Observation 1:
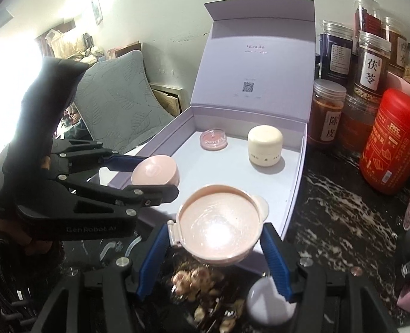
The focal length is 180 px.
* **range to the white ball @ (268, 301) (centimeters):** 11.9
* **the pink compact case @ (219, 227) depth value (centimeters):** 11.5
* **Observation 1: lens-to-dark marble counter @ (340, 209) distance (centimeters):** 20.1
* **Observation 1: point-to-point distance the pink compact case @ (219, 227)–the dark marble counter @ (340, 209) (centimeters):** 20.0
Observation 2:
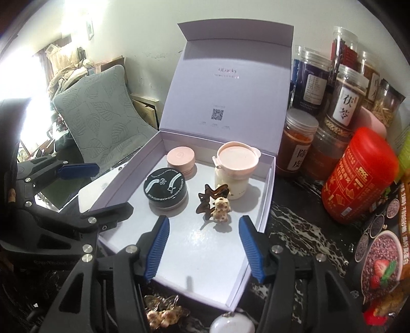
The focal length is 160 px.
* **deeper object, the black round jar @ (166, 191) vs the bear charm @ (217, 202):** black round jar
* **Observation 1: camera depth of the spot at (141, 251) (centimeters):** 8.2
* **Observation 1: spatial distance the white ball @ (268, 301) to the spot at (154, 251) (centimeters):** 11.1
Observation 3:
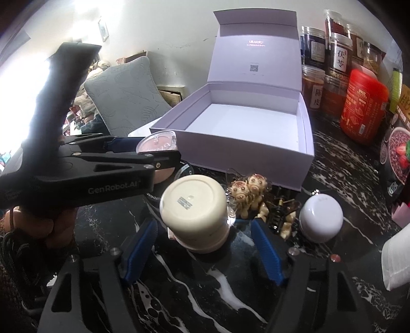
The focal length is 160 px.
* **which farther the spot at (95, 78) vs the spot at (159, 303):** spot at (95, 78)
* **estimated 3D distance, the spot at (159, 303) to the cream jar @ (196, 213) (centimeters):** 11.0
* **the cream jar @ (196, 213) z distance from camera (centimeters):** 10.9
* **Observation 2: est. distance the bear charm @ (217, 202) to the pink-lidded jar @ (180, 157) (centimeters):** 11.9
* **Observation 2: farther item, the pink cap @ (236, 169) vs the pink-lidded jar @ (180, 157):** pink-lidded jar
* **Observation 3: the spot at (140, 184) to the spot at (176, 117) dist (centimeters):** 20.5
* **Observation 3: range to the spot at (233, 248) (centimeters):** 14.8
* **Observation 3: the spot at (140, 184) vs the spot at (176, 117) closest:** spot at (140, 184)
